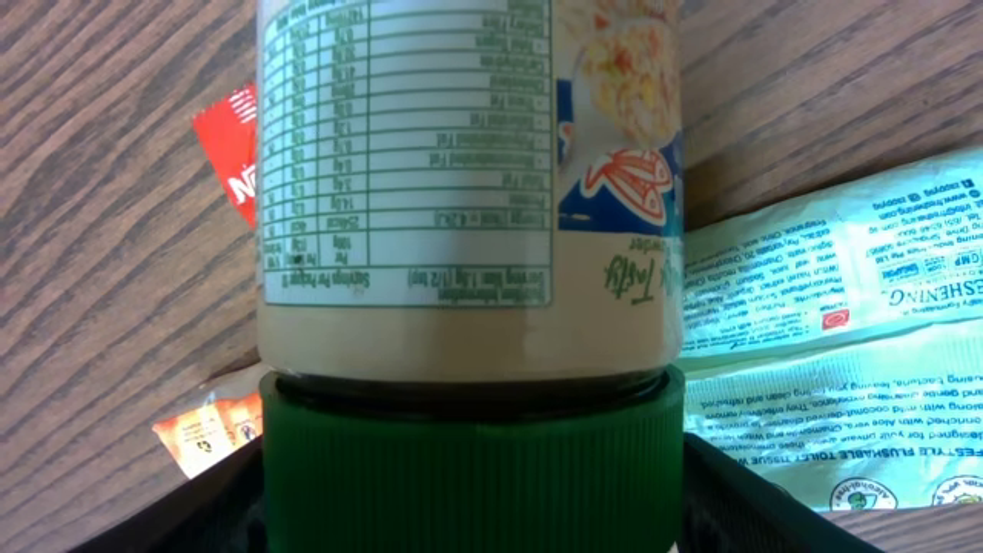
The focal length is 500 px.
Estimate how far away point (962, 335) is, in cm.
9.8
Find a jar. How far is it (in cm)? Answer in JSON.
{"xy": [460, 183], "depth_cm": 5.6}
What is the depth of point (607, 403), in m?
0.06
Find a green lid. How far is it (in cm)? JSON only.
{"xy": [467, 452], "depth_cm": 5.8}
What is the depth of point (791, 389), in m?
0.11
